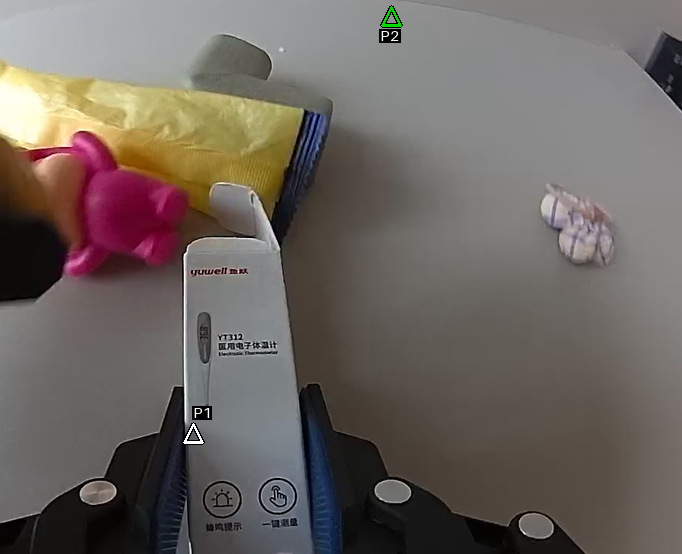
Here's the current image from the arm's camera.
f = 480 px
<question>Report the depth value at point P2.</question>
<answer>approximately 29.0 centimetres</answer>
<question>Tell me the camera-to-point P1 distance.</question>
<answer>approximately 9.5 centimetres</answer>
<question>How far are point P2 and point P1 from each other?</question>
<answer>approximately 29.5 centimetres</answer>
